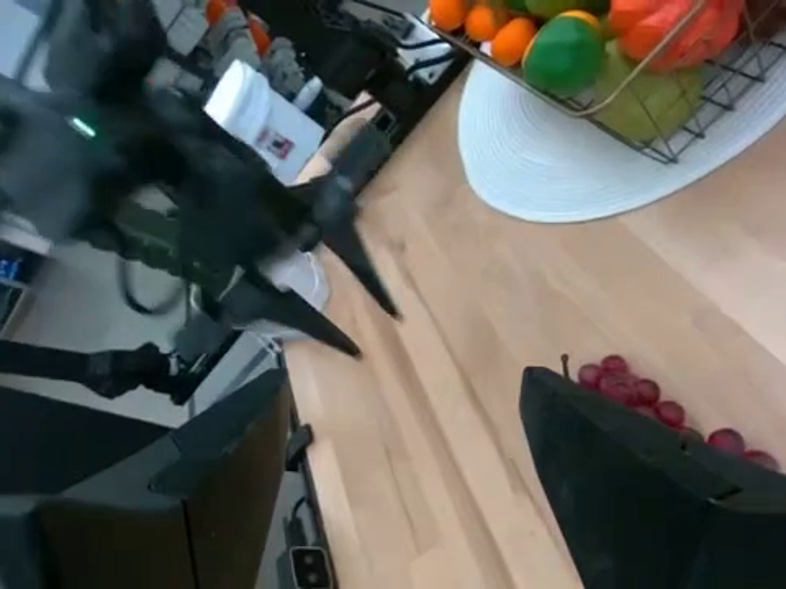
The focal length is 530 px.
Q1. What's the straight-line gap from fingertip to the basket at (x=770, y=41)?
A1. Roughly 44.9 centimeters.

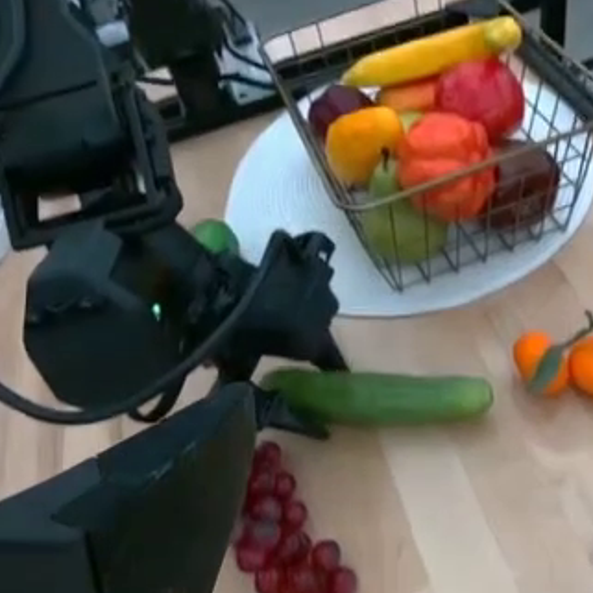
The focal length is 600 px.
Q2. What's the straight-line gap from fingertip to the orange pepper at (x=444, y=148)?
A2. Roughly 33.3 centimeters.

